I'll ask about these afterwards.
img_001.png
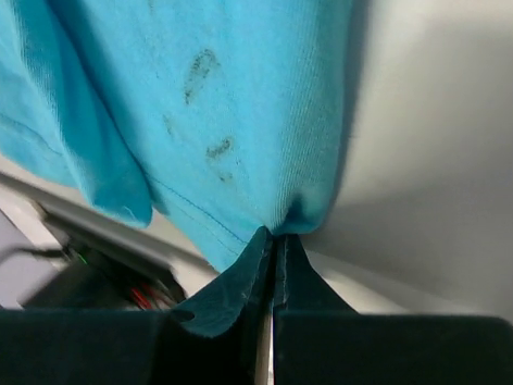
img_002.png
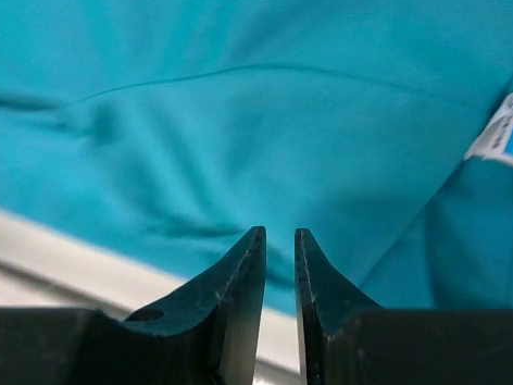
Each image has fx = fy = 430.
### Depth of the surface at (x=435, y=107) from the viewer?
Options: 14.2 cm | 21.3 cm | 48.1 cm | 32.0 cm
14.2 cm

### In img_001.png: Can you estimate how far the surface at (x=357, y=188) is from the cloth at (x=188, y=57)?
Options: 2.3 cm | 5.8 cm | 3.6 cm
5.8 cm

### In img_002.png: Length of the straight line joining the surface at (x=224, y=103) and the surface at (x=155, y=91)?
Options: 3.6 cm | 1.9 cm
3.6 cm

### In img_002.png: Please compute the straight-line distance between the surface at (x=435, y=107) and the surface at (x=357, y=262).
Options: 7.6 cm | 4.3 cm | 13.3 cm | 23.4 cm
7.6 cm

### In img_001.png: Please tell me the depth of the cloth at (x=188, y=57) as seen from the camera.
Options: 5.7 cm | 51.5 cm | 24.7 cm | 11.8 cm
11.8 cm

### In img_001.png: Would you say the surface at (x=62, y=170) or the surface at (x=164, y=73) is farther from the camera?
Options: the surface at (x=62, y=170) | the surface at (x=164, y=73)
the surface at (x=62, y=170)

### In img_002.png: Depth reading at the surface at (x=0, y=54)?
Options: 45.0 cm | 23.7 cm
23.7 cm

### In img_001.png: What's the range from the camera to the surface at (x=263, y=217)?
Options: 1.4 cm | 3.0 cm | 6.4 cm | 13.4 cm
13.4 cm

